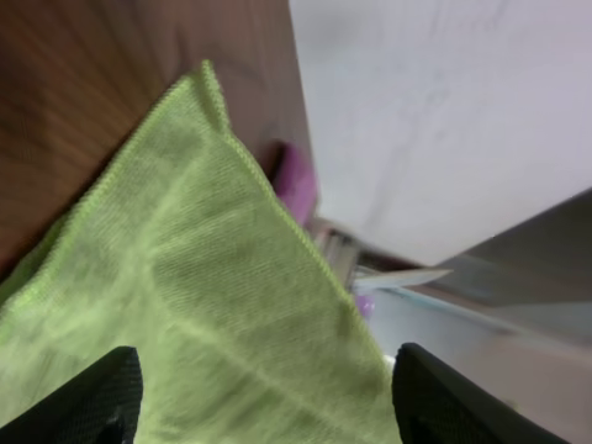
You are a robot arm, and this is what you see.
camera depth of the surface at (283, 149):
443 millimeters
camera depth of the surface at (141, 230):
194 millimeters
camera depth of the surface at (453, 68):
394 millimeters
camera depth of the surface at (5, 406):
141 millimeters
